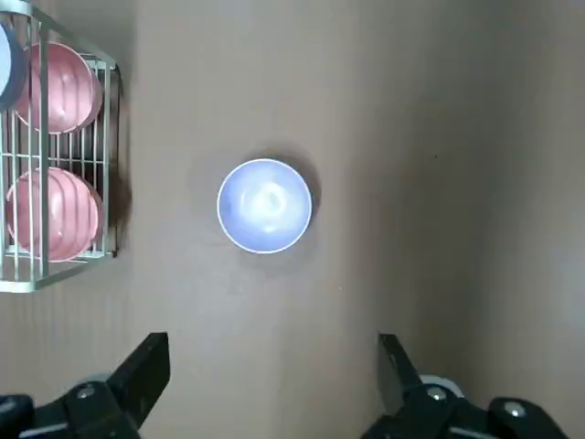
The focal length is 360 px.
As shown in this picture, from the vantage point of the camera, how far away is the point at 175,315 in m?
0.579

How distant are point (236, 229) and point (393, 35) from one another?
374 millimetres

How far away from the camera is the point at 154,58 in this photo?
0.539m

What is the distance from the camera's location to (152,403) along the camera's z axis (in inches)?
4.97

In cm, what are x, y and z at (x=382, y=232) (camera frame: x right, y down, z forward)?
(13.9, 1.3, 55.8)

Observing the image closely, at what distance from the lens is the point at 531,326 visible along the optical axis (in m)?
0.568

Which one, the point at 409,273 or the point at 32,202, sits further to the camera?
the point at 409,273

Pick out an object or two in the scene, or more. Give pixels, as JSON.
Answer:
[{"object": "rack", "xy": [55, 165]}]

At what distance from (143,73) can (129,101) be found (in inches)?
1.85

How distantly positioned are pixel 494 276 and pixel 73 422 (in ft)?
1.997

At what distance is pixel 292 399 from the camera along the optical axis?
58.7 cm

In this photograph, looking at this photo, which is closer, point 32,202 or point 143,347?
point 143,347

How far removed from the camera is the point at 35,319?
0.587 m

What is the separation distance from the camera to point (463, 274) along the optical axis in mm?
562

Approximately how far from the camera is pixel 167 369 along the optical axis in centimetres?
14.1

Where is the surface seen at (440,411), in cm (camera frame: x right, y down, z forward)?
(3.6, 4.6, 8.7)

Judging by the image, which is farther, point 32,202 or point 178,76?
point 178,76

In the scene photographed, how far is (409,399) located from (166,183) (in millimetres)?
532
